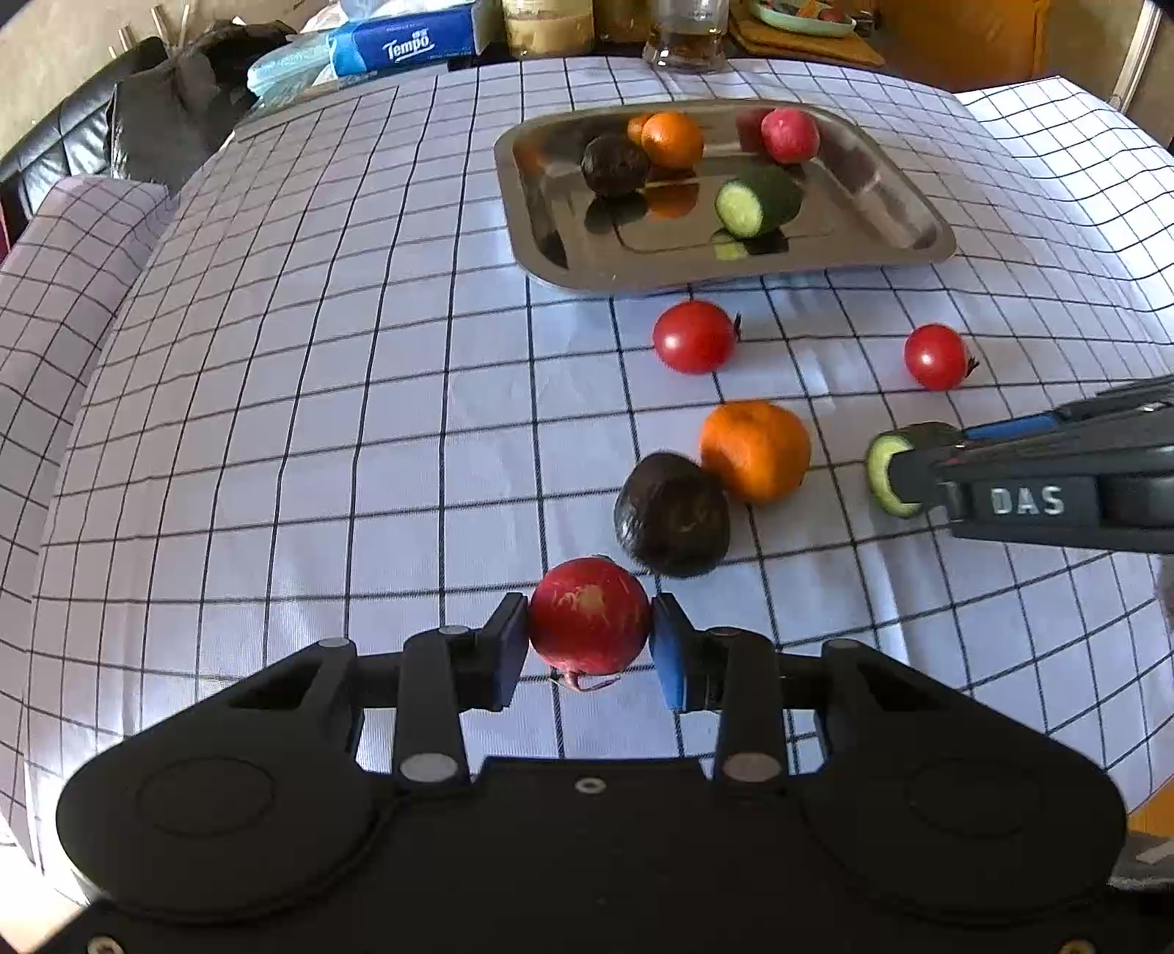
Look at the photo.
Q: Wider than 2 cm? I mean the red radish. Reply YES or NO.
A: YES
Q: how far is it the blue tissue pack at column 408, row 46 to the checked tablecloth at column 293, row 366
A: 39.6 cm
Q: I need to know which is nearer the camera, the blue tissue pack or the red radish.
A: the red radish
